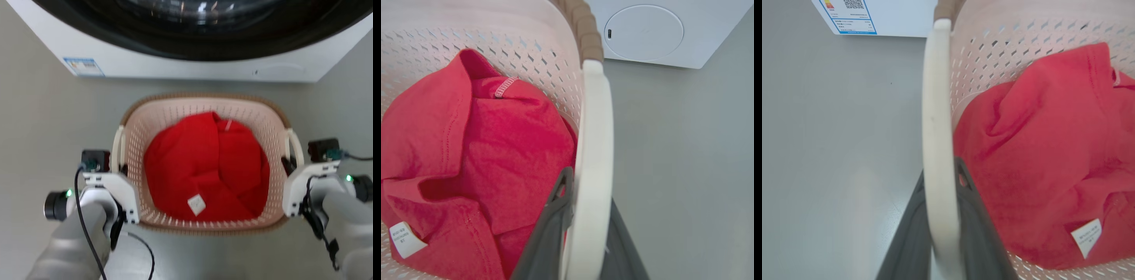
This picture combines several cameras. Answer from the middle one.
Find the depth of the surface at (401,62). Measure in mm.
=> around 199 mm
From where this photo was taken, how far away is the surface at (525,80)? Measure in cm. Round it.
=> around 19 cm
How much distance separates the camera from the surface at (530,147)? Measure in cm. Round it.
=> around 15 cm
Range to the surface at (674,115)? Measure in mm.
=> around 224 mm
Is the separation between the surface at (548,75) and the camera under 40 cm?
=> yes
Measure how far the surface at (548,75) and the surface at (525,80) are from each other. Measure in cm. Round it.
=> around 3 cm
